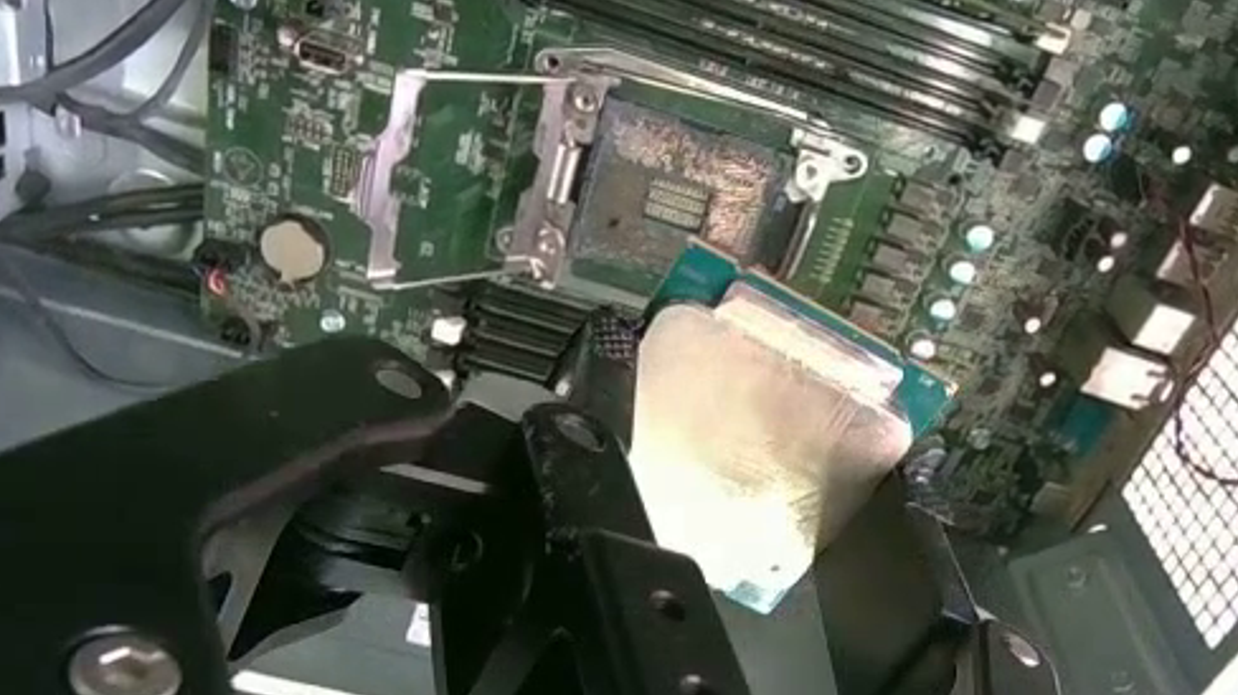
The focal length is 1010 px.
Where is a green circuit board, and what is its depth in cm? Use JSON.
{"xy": [957, 34], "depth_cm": 28.1}
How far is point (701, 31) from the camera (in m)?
0.283
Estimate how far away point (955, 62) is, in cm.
28.5
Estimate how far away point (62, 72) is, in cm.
23.5
